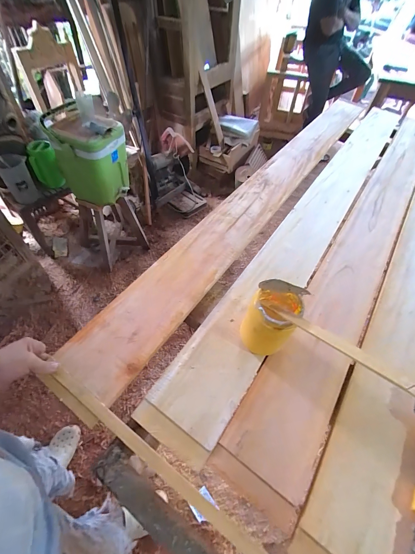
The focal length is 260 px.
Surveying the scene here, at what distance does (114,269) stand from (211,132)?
1.475m

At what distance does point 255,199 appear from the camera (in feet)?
2.754

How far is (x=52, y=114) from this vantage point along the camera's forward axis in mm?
1049

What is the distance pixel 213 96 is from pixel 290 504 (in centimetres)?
234.7

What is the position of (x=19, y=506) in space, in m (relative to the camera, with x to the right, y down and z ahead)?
(-0.227, 0.277, 0.311)

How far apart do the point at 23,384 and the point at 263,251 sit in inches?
50.08

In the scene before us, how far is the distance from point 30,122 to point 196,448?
159.7 centimetres

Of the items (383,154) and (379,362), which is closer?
(379,362)

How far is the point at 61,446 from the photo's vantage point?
1.067 m

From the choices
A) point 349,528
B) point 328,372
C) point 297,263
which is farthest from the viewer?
point 297,263

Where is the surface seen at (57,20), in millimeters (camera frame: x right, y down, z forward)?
(-828, -1412, 1418)

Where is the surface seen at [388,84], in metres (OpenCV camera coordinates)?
(1.356, -1.441, 1.932)

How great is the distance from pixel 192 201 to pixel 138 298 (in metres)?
1.534

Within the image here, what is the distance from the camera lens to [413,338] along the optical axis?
1.957 feet

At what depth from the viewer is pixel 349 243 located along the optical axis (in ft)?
2.491

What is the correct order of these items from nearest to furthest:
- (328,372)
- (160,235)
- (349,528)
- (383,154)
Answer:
(349,528) < (328,372) < (383,154) < (160,235)

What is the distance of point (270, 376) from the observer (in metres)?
0.523

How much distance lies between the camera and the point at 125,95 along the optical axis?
1.527 m

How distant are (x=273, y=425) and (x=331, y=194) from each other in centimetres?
77.8

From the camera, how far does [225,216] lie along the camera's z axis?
0.779 meters

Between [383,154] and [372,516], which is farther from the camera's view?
[383,154]

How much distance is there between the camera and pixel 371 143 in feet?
3.802

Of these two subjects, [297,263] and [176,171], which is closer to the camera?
[297,263]
